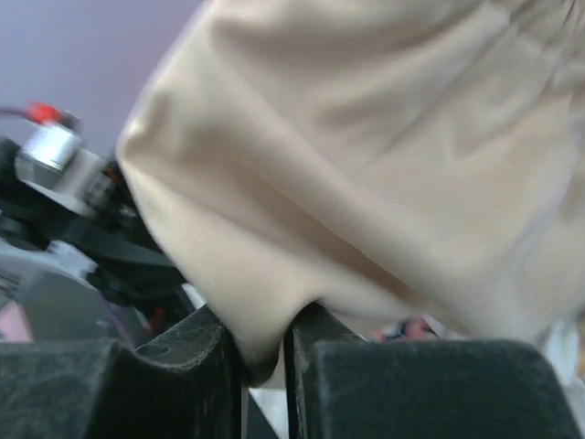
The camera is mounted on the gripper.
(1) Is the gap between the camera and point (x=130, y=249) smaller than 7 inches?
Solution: no
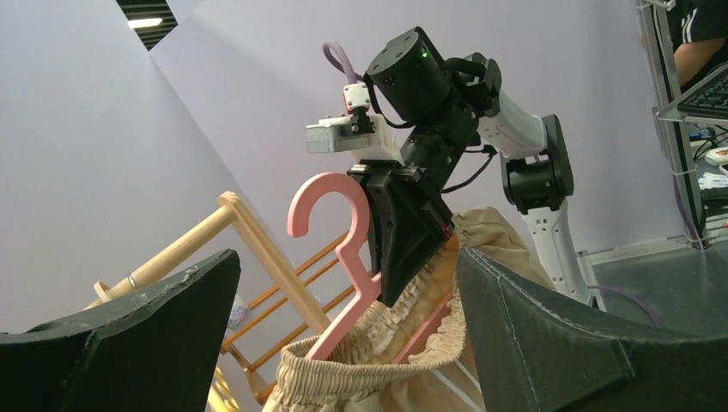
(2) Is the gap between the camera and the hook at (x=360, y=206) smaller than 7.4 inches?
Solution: no
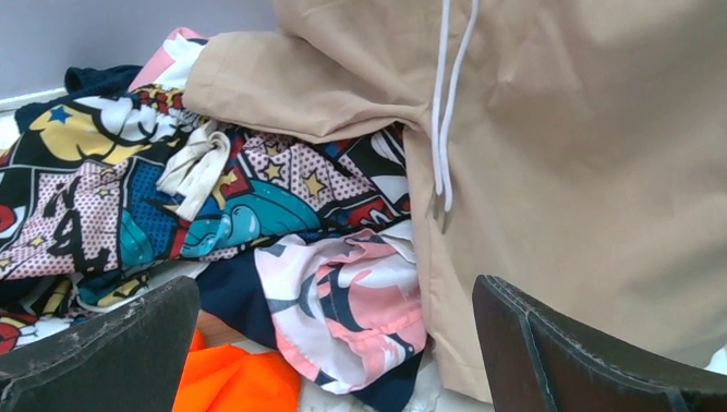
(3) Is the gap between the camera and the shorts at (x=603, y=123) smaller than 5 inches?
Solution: no
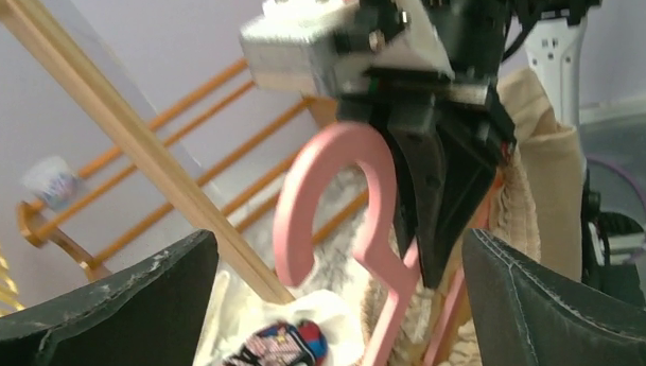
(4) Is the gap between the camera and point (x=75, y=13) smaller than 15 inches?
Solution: no
